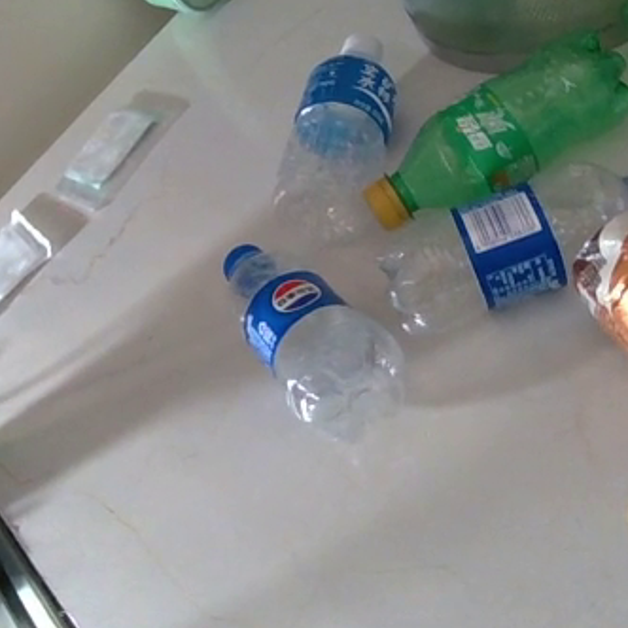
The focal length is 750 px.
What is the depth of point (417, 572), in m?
0.335
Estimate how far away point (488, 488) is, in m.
0.343
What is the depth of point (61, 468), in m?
0.481
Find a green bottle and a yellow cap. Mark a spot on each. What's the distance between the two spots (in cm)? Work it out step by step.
Green bottle: at (485, 144), depth ≈ 41.1 cm
Yellow cap: at (379, 195), depth ≈ 43.9 cm
Difference across the image ≈ 6.1 cm
Depth difference = 43.9 - 41.1 = 2.8 cm
Total distance = sqrt(difference across the image^2 + depth difference^2) = sqrt(6.1^2 + 2.8^2) = 6.7 cm
